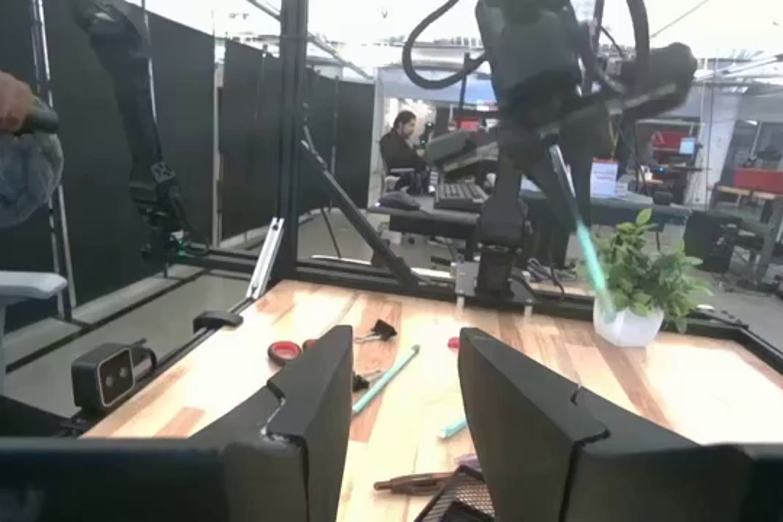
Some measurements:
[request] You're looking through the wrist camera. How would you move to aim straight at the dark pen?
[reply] right by 2.7 cm and down by 23.4 cm
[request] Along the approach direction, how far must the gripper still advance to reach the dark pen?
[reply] 18.5 cm
